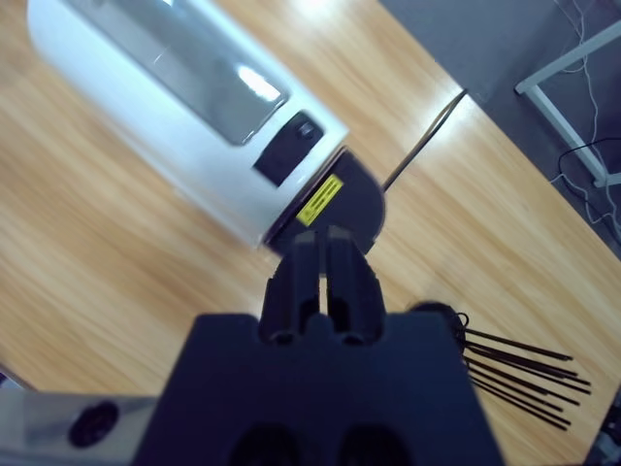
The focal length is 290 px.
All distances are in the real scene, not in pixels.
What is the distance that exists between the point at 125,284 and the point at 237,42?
297mm

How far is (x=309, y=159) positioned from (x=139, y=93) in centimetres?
10.5

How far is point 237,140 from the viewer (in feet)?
0.553

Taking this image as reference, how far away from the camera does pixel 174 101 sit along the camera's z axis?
164mm

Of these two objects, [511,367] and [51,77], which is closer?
[51,77]

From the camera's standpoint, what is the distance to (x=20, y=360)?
309mm

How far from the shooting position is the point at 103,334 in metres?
0.331

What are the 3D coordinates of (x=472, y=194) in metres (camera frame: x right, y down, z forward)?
(0.249, -0.085, 0.467)

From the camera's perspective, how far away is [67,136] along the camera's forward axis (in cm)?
33.2

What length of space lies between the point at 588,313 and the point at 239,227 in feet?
2.098

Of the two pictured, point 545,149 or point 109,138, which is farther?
point 545,149

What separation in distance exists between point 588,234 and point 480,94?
1197 millimetres

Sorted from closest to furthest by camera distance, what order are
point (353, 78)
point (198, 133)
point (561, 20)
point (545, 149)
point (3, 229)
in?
point (198, 133), point (3, 229), point (353, 78), point (545, 149), point (561, 20)

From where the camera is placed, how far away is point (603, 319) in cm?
52.2

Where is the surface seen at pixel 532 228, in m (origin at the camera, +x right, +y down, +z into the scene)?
(0.367, -0.032, 0.493)

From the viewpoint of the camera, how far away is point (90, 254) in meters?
0.332

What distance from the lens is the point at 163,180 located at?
356 millimetres

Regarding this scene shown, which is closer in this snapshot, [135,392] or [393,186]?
[135,392]

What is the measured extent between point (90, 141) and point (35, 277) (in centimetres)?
16.8

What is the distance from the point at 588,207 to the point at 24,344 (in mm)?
2203

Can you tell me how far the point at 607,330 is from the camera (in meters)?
0.524

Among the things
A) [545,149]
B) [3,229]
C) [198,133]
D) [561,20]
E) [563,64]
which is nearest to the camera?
[198,133]

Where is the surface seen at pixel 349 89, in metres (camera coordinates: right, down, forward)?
(0.046, -0.231, 0.423)
